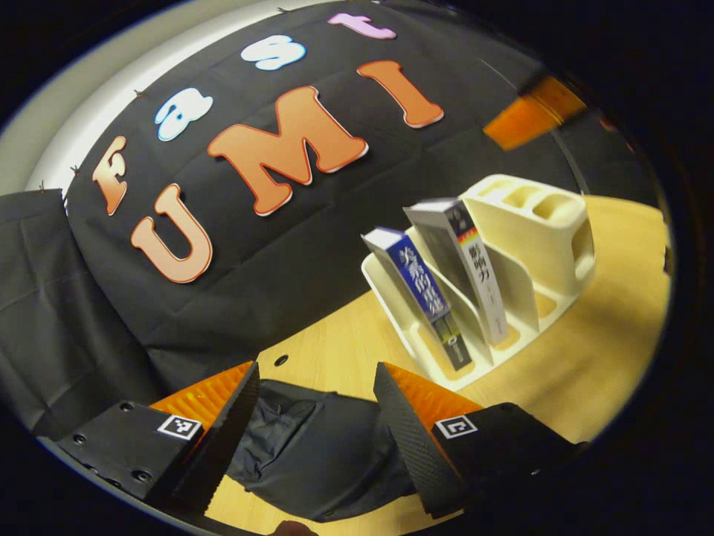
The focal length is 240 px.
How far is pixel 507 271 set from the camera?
0.287m

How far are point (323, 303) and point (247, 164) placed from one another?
0.532m

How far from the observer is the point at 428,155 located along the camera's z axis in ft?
2.060

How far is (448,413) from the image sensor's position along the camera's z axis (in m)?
0.086

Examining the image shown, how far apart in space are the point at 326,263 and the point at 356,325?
0.221 meters

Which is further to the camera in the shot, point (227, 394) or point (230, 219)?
point (230, 219)

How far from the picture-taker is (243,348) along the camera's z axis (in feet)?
2.512

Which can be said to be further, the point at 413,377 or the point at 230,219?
the point at 230,219

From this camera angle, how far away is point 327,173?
23.57 inches

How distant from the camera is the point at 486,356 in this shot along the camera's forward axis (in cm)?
29.7

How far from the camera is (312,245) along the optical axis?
662 millimetres

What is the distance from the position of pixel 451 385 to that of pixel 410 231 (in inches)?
12.49

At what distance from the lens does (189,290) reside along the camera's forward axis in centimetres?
66.0

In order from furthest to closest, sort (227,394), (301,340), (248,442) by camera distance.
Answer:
(301,340)
(248,442)
(227,394)

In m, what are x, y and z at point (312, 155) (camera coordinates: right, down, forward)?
(-0.107, -0.346, 0.574)

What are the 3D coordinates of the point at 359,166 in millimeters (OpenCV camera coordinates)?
(18, -317, 606)

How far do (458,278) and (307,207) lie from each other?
1.473ft

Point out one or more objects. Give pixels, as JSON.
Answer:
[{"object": "wooden table", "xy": [590, 372]}, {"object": "schoolbag", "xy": [314, 454]}]
